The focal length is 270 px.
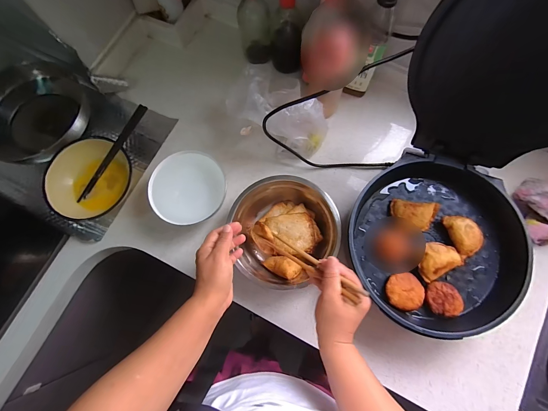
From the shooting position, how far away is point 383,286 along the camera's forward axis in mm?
503

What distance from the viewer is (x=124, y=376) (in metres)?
0.311

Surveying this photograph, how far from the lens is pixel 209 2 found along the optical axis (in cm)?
70.5

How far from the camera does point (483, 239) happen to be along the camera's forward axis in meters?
0.514

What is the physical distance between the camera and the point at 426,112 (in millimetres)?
471

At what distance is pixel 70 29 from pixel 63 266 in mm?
514

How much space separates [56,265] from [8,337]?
0.535ft

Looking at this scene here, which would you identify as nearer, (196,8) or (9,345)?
(9,345)

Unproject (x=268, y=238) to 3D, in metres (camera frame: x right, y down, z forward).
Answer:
(-0.011, 0.062, 0.502)

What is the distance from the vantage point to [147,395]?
12.07 inches

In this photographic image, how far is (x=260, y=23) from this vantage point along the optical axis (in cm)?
59.6

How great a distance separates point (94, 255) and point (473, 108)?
0.788 meters

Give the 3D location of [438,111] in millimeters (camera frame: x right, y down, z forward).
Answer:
(283, -161, 465)

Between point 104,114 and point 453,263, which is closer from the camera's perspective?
point 453,263

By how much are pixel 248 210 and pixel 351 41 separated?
0.355 metres

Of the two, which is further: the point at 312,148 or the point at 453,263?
the point at 312,148

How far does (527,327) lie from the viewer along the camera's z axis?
0.531 meters

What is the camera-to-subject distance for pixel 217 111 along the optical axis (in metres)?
0.670

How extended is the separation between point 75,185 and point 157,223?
19.3cm

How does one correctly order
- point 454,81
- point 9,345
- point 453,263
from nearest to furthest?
point 454,81 → point 453,263 → point 9,345

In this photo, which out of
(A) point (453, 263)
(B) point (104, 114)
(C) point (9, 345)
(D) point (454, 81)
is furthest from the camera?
(B) point (104, 114)

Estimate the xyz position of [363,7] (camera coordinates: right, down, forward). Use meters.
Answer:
(0.151, -0.336, 0.459)

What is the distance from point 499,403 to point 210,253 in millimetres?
593
